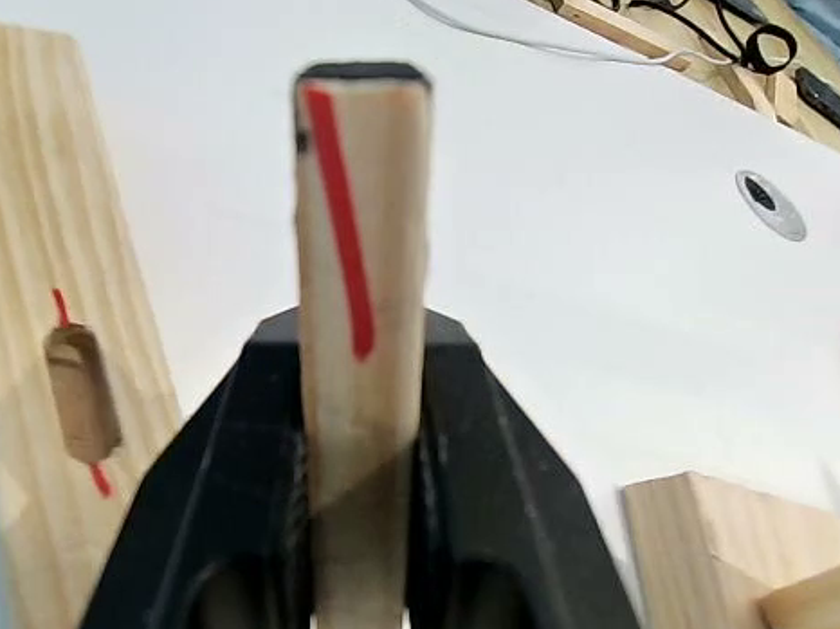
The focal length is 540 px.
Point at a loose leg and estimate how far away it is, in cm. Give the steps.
Pixel: (363, 397)
Edges: (303, 392), (419, 392)
Span in the image = 419 - 303 = 116 px
True span: about 1.3 cm
Depth = focal length * true span / span in the image = 540 * 1.3 / 116 = 6.1 cm
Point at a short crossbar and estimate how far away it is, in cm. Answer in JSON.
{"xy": [363, 217], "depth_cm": 5.4}
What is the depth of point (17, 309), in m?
0.14
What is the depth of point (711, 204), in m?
0.34
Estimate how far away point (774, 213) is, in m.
0.36
